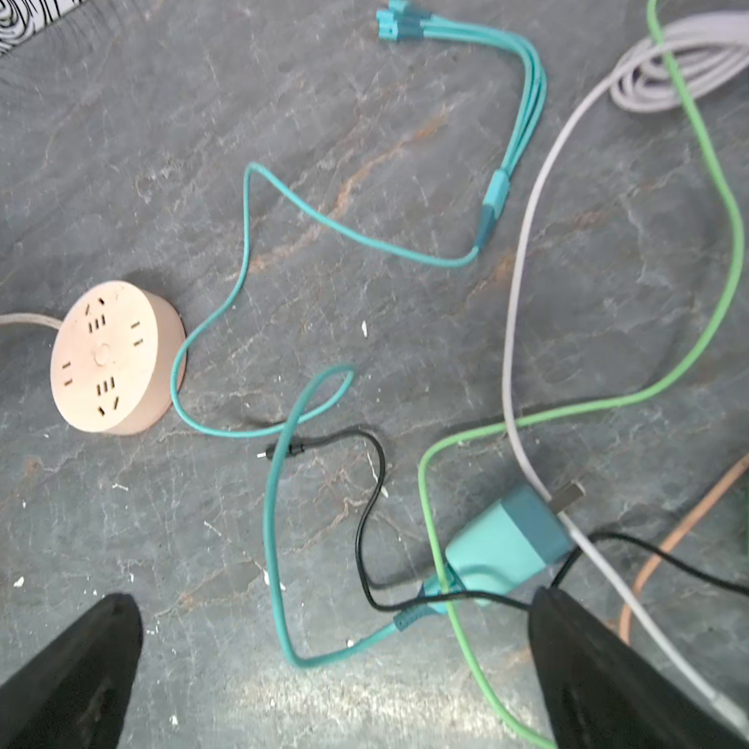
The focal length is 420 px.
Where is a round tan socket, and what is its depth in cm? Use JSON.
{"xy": [119, 336], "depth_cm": 28.8}
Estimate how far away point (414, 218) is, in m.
0.254
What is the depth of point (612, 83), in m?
0.222
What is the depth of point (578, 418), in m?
0.205
